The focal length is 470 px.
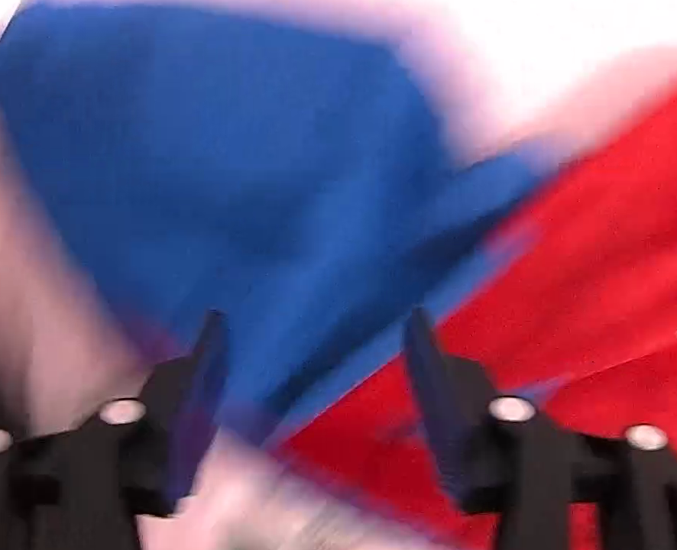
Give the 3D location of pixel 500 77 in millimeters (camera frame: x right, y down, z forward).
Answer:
(88, -103, 226)

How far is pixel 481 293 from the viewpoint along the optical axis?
0.188 meters

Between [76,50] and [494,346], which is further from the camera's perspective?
[76,50]

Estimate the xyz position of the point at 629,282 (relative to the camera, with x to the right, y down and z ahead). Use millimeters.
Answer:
(126, 8, 177)

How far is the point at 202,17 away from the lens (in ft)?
0.794

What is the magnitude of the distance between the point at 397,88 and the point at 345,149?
4.1 centimetres

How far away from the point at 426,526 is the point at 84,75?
0.302 meters

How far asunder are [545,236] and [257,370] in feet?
0.440

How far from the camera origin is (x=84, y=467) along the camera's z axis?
0.204ft

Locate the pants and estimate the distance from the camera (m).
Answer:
(233, 162), 0.224 m

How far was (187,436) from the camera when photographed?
83 millimetres

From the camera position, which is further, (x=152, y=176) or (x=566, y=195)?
(x=152, y=176)

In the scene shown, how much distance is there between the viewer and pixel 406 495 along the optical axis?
0.174m

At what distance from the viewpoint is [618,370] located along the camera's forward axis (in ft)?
0.599

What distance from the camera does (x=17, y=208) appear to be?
0.242 m

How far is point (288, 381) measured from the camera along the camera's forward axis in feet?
0.635

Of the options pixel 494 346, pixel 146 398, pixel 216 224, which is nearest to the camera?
pixel 146 398

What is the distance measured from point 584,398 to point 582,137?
13.0 centimetres
